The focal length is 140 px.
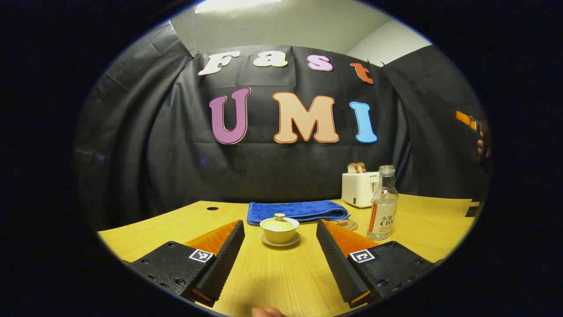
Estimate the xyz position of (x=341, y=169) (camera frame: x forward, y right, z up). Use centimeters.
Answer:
(69.4, 31.0, -4.8)

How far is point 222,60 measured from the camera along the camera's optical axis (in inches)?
27.57

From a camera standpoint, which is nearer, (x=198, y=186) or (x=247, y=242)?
(x=247, y=242)

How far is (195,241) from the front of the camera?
0.083 metres

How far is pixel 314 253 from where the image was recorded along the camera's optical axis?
8.34 inches

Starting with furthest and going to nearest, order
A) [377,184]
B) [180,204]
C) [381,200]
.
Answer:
[180,204]
[377,184]
[381,200]

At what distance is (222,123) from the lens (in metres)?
0.663

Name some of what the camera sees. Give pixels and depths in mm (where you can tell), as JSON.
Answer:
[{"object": "folded blue towel", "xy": [296, 210], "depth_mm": 433}, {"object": "clear water bottle", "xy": [383, 204]}, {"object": "pale yellow teacup", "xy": [279, 231], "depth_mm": 237}, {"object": "white toaster", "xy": [359, 189], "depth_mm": 470}, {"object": "round brown coaster", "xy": [346, 225]}, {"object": "wooden table", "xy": [273, 277]}]

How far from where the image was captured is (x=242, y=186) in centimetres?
67.5

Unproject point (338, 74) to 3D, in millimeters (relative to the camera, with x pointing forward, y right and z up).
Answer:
(720, 376, 668)

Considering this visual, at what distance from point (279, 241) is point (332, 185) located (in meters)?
0.523

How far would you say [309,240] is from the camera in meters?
0.272

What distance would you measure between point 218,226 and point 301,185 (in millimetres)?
451

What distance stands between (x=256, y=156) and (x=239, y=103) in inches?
12.14

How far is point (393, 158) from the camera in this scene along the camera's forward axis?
707 mm

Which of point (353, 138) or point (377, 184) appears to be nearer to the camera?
point (377, 184)

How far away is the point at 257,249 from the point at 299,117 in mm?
662

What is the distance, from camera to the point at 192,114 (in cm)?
65.4
